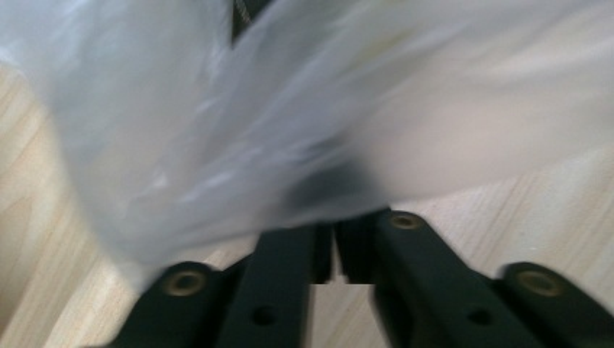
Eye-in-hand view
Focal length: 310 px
### Which object lies further away from the lens, the spot at pixel column 403, row 289 or the spot at pixel column 317, row 334?
spot at pixel column 317, row 334

### i need the depth for the spot at pixel column 572, row 60
Report lengths in millimeters. Roughly is fine. Digits only.
95

### Tell me the distance between the spot at pixel column 414, row 200 and the spot at pixel column 572, row 60. Report lengths in millimeters. Roughly is fine. Digits only.
64

### Distance of the spot at pixel column 490, row 150 from the lens? Report lengths in millimeters. Roughly is fine. Digits only.
109

